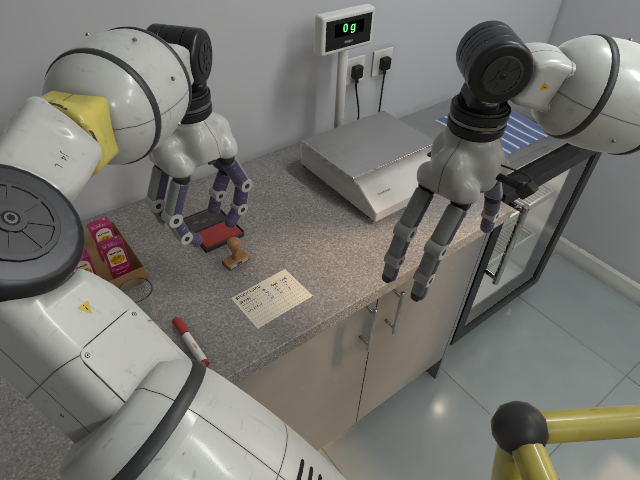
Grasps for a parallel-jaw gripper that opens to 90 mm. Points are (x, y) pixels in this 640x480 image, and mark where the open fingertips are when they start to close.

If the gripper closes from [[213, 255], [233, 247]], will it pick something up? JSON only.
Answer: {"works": false, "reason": "finger_hits_object"}

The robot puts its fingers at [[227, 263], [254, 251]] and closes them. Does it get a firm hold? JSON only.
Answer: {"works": false, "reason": "misses"}

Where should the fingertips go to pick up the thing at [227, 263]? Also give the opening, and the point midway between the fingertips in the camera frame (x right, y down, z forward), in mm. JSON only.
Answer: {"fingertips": [[224, 253], [243, 244]], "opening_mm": 50, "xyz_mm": [-198, 21, 1119]}

